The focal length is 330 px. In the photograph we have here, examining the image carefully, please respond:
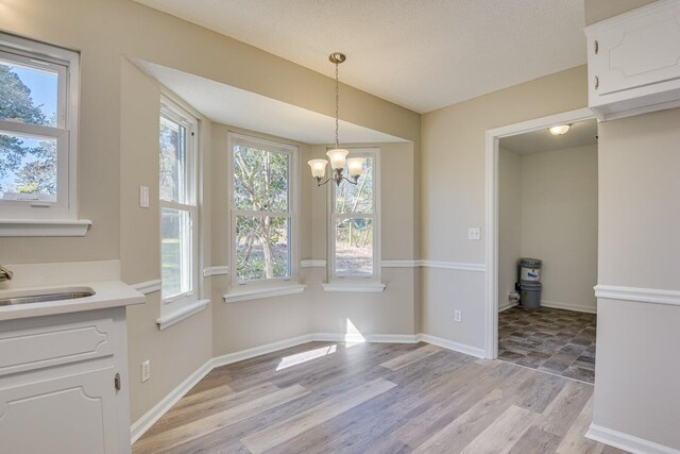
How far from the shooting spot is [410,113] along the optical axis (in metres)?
3.62

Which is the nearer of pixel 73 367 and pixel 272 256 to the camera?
pixel 73 367

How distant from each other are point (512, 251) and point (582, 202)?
1206 millimetres

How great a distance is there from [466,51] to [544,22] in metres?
0.50

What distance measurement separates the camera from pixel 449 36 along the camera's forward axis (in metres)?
2.27

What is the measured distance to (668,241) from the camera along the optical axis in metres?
1.73

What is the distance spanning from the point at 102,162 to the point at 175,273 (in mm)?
1074

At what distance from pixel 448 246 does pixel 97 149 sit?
10.1ft

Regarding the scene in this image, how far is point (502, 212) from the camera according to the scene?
5.04 meters

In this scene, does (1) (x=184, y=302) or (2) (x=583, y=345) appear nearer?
(1) (x=184, y=302)

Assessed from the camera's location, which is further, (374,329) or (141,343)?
(374,329)

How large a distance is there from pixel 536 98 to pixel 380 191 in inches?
65.4

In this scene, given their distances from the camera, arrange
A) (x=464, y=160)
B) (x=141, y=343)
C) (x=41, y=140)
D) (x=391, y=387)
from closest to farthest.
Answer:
(x=41, y=140) → (x=141, y=343) → (x=391, y=387) → (x=464, y=160)

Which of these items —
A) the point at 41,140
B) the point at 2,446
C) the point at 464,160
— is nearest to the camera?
the point at 2,446

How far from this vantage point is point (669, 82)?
153 cm

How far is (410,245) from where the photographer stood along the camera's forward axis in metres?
3.63

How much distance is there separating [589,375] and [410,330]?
5.21ft

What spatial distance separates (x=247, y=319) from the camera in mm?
3164

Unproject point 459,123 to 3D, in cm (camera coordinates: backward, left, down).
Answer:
(-341, -124, -107)

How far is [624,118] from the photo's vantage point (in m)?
1.85

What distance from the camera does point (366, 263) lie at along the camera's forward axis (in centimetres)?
372

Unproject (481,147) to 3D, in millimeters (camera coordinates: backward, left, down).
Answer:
(-3230, -1399, -786)

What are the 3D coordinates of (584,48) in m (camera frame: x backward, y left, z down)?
(-2.39, -1.79, -1.30)
